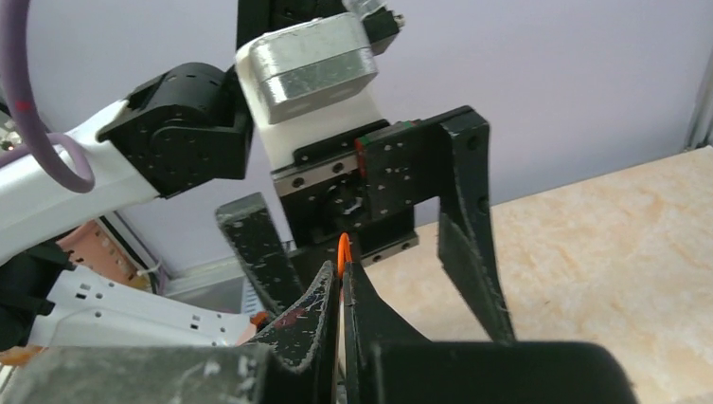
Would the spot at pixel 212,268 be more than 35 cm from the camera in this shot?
yes
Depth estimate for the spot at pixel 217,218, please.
I'd say 16.7 cm.
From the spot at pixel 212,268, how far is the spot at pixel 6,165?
roughly 52.6 cm
